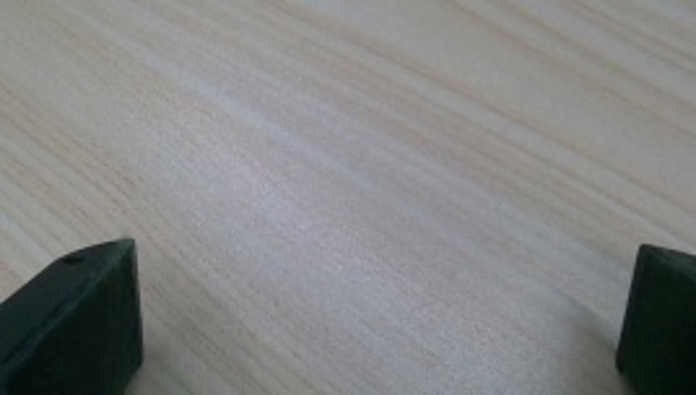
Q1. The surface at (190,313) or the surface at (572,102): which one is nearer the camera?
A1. The surface at (190,313)

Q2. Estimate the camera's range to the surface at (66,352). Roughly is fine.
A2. ~6 cm

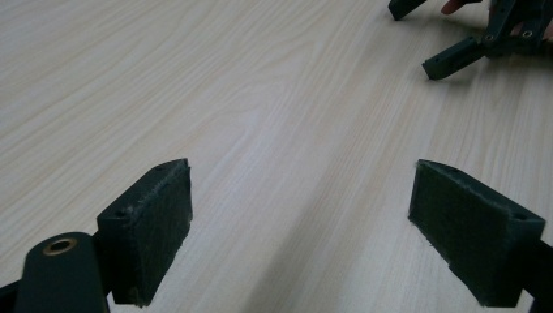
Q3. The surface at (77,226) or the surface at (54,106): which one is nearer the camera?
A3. The surface at (77,226)

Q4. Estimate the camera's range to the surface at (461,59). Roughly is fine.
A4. ~23 cm

